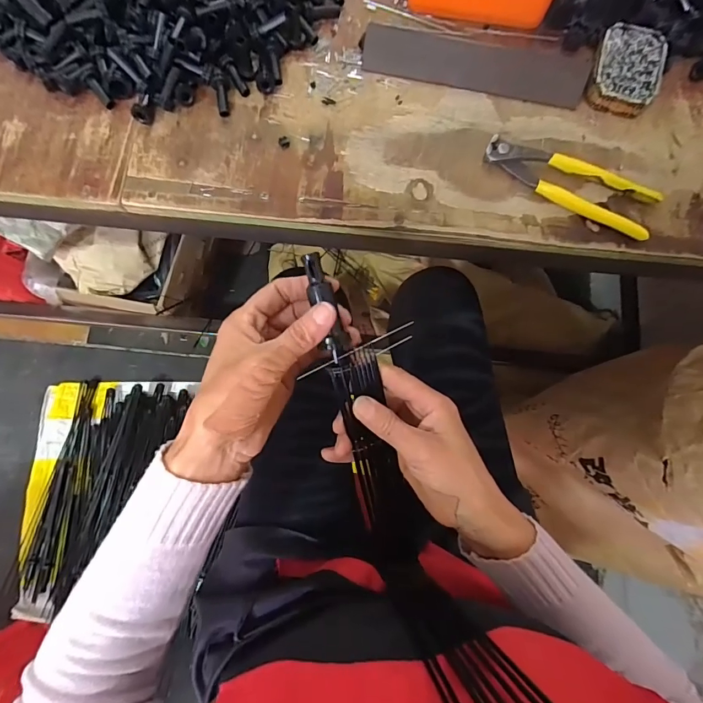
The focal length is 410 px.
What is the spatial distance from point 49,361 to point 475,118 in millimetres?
1147

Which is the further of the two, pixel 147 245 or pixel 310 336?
pixel 147 245

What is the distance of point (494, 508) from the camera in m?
0.282

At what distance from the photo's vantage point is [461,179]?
393 mm

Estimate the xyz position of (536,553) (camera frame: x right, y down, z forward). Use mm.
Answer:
(132, 144, 290)

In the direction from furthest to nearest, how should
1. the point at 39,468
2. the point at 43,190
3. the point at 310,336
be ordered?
the point at 39,468
the point at 43,190
the point at 310,336

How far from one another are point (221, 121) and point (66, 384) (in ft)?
3.088

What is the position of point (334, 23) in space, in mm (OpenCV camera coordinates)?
(-18, -338, 420)

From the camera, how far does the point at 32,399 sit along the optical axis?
1.048 metres

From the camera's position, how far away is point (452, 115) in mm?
403

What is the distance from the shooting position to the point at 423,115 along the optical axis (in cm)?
40.3

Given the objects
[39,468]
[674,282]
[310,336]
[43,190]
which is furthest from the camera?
[39,468]

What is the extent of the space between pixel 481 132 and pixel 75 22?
0.398m

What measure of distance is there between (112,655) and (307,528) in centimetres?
18.5

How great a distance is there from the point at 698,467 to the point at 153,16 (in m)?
0.758

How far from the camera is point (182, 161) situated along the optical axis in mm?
386

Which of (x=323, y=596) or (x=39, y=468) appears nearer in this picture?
(x=323, y=596)

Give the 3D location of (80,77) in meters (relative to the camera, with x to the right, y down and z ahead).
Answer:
(-0.254, -0.257, 0.382)

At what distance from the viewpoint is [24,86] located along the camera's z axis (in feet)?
1.305

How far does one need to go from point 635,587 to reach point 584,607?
2.533 ft

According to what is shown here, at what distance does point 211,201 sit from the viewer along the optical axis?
14.92 inches

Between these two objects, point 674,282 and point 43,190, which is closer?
point 43,190

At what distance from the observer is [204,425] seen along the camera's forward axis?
0.825 ft
